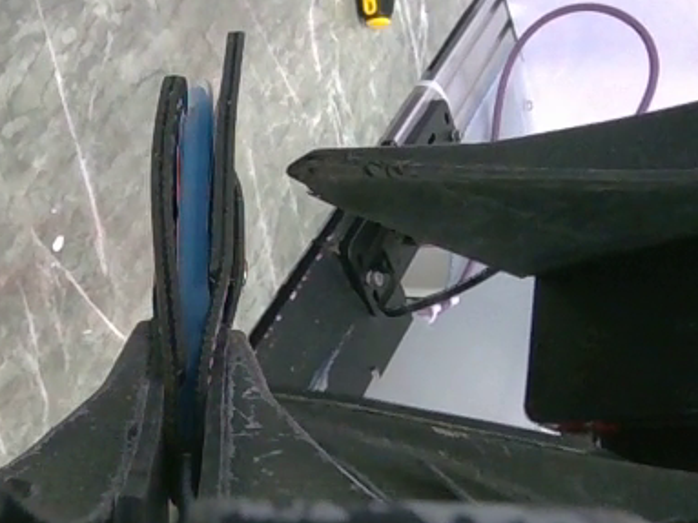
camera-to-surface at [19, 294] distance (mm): 337
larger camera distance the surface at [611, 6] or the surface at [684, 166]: surface at [611, 6]
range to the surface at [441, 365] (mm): 700
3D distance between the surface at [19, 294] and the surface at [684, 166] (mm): 278
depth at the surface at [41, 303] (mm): 347
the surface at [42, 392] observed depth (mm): 348
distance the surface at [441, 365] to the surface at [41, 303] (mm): 421
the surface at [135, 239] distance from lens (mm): 397
